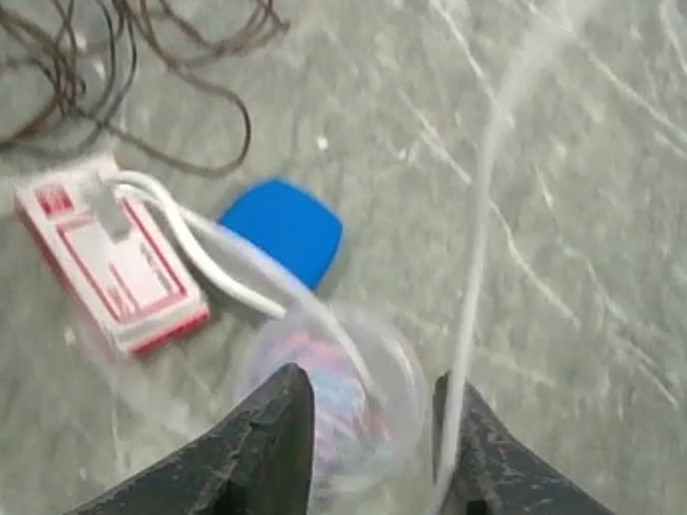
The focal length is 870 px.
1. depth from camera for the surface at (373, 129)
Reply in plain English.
Looking through the camera, the surface at (373, 129) is about 38.5cm away.
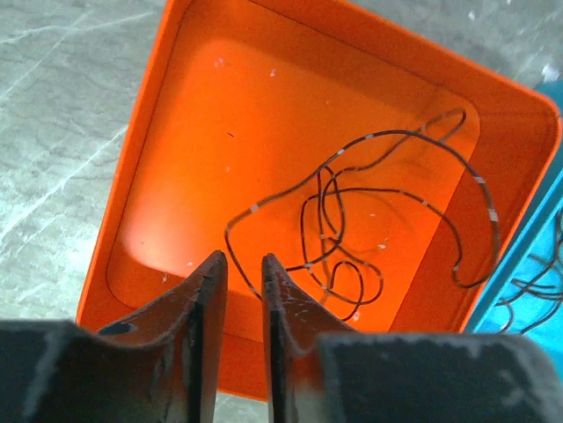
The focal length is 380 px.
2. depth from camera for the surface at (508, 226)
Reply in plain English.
Looking through the camera, the surface at (508, 226) is about 19.2cm away.
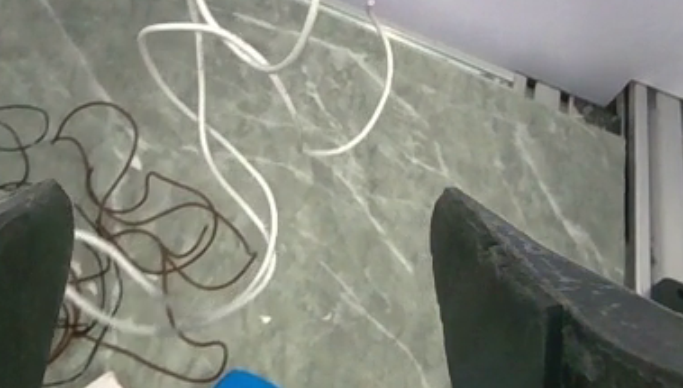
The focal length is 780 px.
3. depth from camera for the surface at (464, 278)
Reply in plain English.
Looking through the camera, the surface at (464, 278) is about 12.7cm away.
